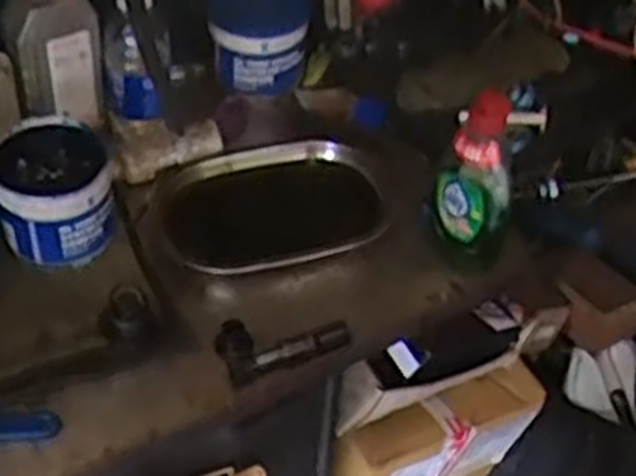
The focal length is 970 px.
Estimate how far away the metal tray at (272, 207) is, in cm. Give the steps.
Opposite edges: (159, 228), (380, 187)
Real size ≈ 20.4 cm
Apparent size = sqrt((380 - 159)^2 + (228 - 187)^2) = 225 px
Distance = focal length * real size / apparent size = 970 * 20.4 / 225 = 87.9 cm
